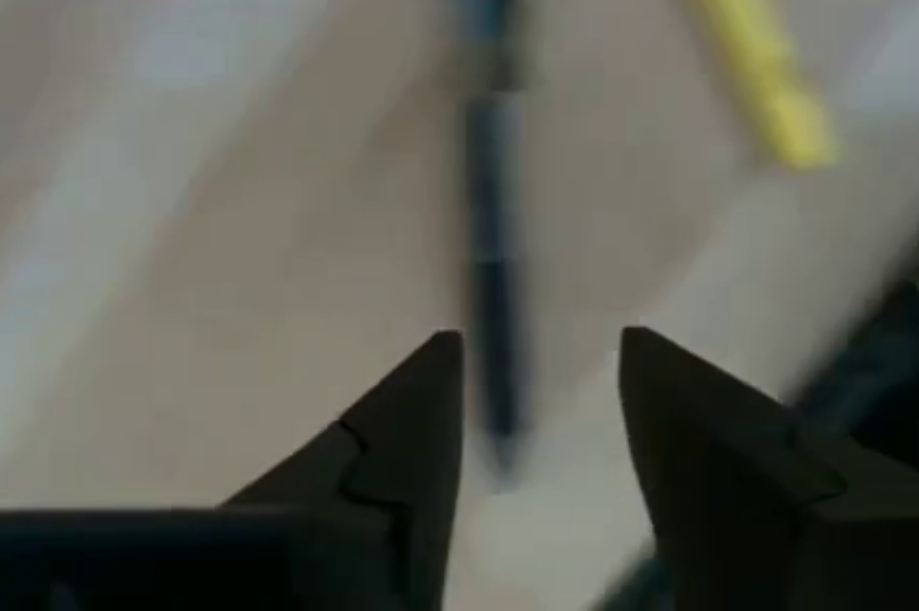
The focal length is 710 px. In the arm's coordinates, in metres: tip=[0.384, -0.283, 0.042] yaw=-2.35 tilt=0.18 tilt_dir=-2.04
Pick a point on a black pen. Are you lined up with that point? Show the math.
Black pen: at (488, 267)
Spot straight below the gripper: (487, 262)
Gap right in the image: about 0.000 m
Gap up in the image: about -0.001 m
Image right, in the arm's axes = (cos(yaw), sin(yaw)) = (cos(-2.35), sin(-2.35)) = (-0.703, -0.711)
Image up, in the arm's axes = (-sin(yaw), cos(yaw)) = (0.711, -0.703)
Move = gap right * image right + gap up * image up = 0.000 * (-0.703, -0.711) + (-0.001) * (0.711, -0.703) = (-0.001, 0.001) m
Goal = tip + move = (0.384, -0.283) + (-0.001, 0.001) = (0.383, -0.282) m
Distance to move = sqrt((-0.001)^2 + 0.001^2) = 0.001 m
Lined up (within 0.02 m)? 0.001 < 0.02, so yes
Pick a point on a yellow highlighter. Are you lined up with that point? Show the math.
Yellow highlighter: at (714, 5)
Spot straight below the gripper: (487, 262)
Gap right in the image: about 0.046 m
Gap up in the image: about 0.051 m
Image right, in the arm's axes = (cos(yaw), sin(yaw)) = (cos(-2.35), sin(-2.35)) = (-0.703, -0.711)
Image up, in the arm's axes = (-sin(yaw), cos(yaw)) = (0.711, -0.703)
Move = gap right * image right + gap up * image up = 0.046 * (-0.703, -0.711) + 0.051 * (0.711, -0.703) = (0.004, -0.069) m
Goal = tip + move = (0.384, -0.283) + (0.004, -0.069) = (0.388, -0.352) m
Distance to move = sqrt(0.004^2 + (-0.069)^2) = 0.069 m
Lined up (within 0.02 m)? 0.069 >= 0.02, so no
